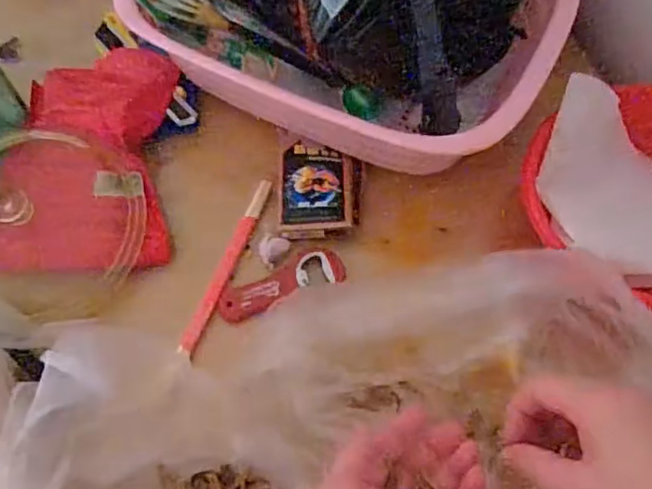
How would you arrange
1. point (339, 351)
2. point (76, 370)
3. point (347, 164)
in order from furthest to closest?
1. point (347, 164)
2. point (339, 351)
3. point (76, 370)

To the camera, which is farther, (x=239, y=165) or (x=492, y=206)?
(x=239, y=165)

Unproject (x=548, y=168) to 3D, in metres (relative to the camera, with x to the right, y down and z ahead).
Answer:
(0.168, -0.057, 0.455)

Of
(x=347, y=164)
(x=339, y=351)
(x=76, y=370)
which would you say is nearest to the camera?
(x=76, y=370)

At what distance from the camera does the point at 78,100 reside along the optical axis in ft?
1.64

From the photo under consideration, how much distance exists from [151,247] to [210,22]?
0.19 meters

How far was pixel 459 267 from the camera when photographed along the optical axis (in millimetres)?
442

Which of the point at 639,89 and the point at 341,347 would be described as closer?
the point at 341,347

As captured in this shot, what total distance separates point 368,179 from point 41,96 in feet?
0.94

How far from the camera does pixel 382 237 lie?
1.542ft

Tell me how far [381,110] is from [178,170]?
17.8 cm

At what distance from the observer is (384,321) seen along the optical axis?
44.4 centimetres

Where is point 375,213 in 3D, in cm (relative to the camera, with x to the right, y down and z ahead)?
(3.9, -2.4, 47.6)

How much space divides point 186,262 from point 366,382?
0.18m

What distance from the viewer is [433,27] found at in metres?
0.46

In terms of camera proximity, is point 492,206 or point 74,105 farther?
point 74,105

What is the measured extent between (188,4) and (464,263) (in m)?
0.30

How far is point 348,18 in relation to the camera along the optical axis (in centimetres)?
47.6

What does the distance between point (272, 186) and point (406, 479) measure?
249mm

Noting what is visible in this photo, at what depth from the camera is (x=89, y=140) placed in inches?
18.80

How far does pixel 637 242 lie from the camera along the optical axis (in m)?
0.44

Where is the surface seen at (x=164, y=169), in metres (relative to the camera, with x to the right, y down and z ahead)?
(-0.135, -0.062, 0.504)

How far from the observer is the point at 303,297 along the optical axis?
1.515ft
